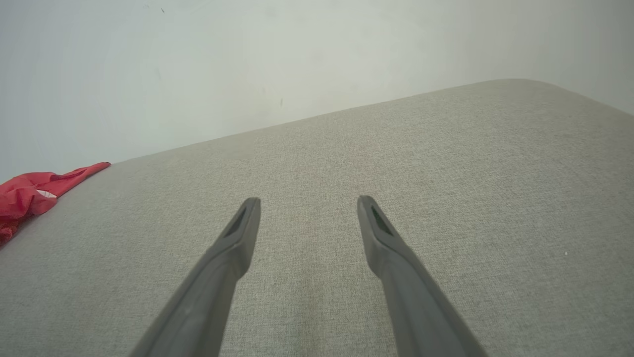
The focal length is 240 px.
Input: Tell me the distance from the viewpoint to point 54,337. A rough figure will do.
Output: The depth of point 54,337 is 20 centimeters.
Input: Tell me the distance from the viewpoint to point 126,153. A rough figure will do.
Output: The depth of point 126,153 is 68 centimeters.
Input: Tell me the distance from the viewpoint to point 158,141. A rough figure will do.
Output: The depth of point 158,141 is 66 centimeters.
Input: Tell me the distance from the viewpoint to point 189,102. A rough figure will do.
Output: The depth of point 189,102 is 60 centimeters.
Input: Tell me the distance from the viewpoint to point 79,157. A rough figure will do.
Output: The depth of point 79,157 is 70 centimeters.
